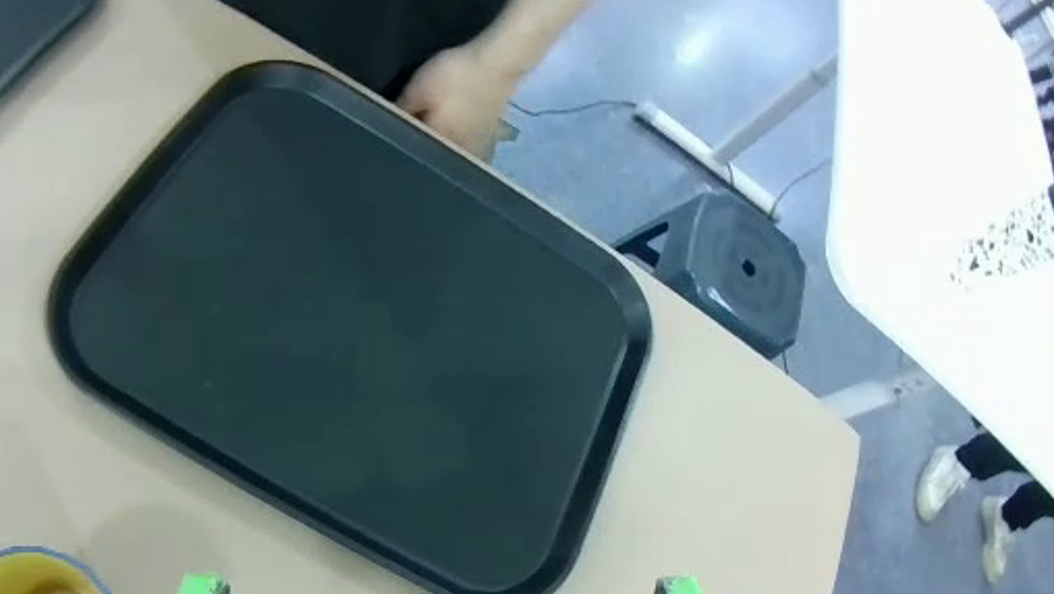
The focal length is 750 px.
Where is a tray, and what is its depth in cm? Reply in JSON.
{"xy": [312, 295], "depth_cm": 43.0}
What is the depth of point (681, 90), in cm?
185.7
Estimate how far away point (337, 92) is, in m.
0.470
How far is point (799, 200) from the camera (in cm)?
197.3
